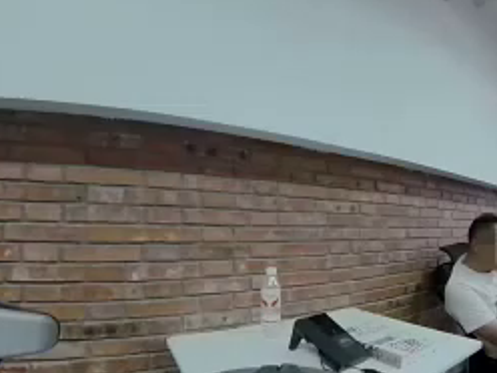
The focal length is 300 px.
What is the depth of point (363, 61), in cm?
126.3
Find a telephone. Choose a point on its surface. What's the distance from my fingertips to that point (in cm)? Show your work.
Where the fingertips would meet: at (260, 361), depth ≈ 10.7 cm
Telephone: at (331, 341), depth ≈ 76.5 cm
Forward = object depth - fingertip depth = 76.5 - 10.7 = 65.8 cm
Right of the fingertips ≈ 14.5 cm
Down from the fingertips ≈ 27.4 cm
Straight-line distance = sqrt(forward^2 + right^2 + down^2) = sqrt(65.8^2 + 14.5^2 + 27.4^2) = 72.7 cm
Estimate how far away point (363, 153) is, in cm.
126.4
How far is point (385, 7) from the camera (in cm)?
139.2
